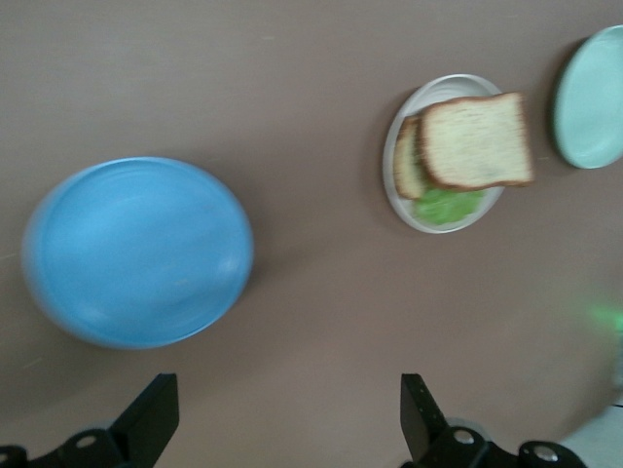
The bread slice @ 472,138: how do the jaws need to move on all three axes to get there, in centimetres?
19.8 centimetres to the right, 15.5 centimetres up, 29.9 centimetres forward

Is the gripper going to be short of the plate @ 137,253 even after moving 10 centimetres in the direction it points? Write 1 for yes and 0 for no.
1

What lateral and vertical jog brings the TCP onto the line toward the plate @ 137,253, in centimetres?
17.3 centimetres to the left, 2.7 centimetres up

